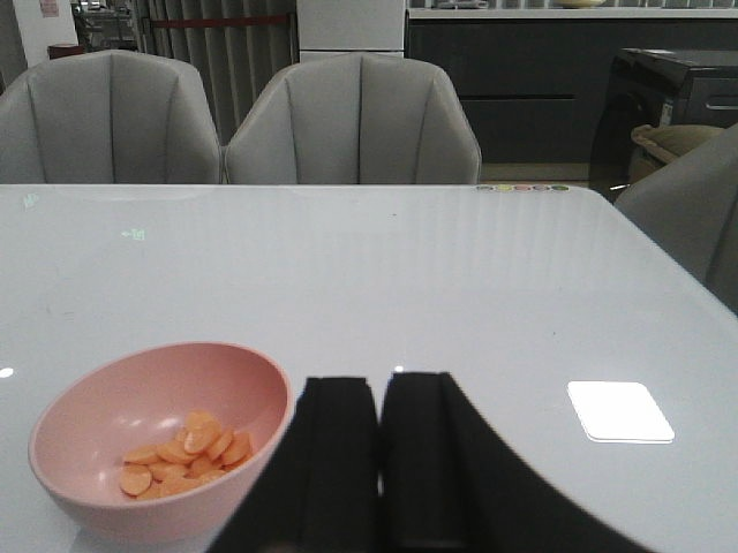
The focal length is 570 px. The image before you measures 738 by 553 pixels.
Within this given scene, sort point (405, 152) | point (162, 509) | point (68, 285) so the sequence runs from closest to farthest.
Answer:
point (162, 509) < point (68, 285) < point (405, 152)

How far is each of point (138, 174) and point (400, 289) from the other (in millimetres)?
805

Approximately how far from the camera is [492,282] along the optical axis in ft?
1.890

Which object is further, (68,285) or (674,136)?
(674,136)

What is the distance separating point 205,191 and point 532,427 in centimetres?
62.4

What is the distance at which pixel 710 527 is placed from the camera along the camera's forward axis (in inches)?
12.15

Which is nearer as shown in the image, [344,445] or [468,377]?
[344,445]

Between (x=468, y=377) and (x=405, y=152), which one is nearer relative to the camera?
(x=468, y=377)

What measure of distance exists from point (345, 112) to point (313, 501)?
1118 millimetres

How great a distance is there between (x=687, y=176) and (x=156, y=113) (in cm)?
92.9

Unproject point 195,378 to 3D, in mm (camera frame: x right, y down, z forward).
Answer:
(-111, 75, 373)

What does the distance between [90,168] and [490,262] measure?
2.950ft

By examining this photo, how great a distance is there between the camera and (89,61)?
44.96 inches

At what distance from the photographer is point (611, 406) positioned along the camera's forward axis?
40.2 cm

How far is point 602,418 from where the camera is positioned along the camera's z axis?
38.9cm

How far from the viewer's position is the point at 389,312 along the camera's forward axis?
0.522m

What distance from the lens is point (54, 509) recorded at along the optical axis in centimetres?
32.2

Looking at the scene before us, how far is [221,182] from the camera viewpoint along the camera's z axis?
1078 mm

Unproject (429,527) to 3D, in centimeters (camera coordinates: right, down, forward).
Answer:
(0.9, 3.6, 7.7)

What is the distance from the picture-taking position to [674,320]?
0.507 m

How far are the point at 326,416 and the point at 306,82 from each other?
1102 mm

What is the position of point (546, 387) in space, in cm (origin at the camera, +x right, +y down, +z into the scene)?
(13.3, 9.2, 42.1)

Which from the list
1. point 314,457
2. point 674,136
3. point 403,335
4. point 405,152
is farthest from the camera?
point 674,136
